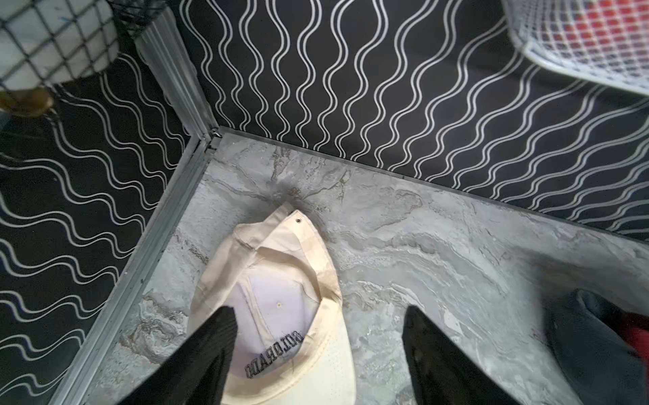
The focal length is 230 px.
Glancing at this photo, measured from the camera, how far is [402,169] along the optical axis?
469 millimetres

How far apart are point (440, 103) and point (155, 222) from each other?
49.6cm

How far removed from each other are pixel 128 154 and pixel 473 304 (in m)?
0.585

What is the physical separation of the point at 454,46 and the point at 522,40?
0.145 meters

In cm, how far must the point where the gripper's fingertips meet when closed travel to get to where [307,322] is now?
27.2

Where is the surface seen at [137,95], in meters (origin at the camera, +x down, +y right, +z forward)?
(-0.136, -0.275, 0.341)

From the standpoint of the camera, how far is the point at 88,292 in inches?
12.67

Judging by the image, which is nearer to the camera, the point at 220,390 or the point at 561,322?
the point at 220,390

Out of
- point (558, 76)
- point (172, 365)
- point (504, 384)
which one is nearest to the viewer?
point (172, 365)

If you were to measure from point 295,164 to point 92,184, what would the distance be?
295 mm

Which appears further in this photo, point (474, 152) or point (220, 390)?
point (474, 152)

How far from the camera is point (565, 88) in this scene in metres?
0.274

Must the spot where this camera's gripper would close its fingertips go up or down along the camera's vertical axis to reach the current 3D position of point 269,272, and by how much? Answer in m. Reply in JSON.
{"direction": "down", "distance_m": 0.067}

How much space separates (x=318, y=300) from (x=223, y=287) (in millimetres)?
144

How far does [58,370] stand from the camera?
0.997 feet

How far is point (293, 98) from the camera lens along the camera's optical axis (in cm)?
39.4

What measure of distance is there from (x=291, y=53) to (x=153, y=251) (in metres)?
0.359

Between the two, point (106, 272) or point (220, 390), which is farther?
point (106, 272)

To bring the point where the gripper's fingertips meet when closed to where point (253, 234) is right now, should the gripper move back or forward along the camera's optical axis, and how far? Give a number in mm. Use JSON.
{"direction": "forward", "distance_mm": 197}

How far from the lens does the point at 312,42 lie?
0.309 m

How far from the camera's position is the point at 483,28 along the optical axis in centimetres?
24.7

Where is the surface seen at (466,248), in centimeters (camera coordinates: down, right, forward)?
(9.6, 26.3, 40.5)

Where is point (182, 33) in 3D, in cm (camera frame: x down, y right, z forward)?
(-22.5, -20.9, 34.4)

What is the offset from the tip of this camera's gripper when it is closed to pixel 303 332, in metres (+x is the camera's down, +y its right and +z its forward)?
(0.141, -0.024, 0.232)

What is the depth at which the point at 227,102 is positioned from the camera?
1.445 feet

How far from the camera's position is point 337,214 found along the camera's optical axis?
16.11 inches

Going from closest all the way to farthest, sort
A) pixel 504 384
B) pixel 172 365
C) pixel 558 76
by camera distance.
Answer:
pixel 172 365 < pixel 558 76 < pixel 504 384
